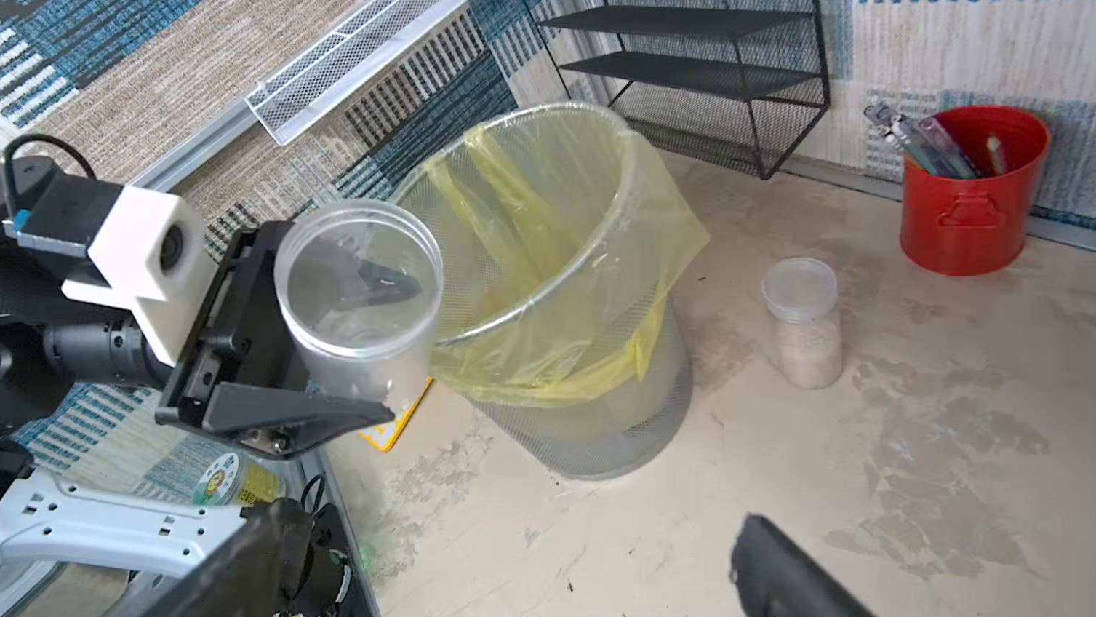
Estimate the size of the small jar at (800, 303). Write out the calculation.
Real size ~ 12.5 cm
Endpoints: (797, 257), (807, 388)
Size in pixels = sqrt((807 - 797)**2 + (388 - 257)**2) = 131 px
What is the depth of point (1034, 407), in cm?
38.5
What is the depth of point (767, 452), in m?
0.455
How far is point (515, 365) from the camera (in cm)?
33.9
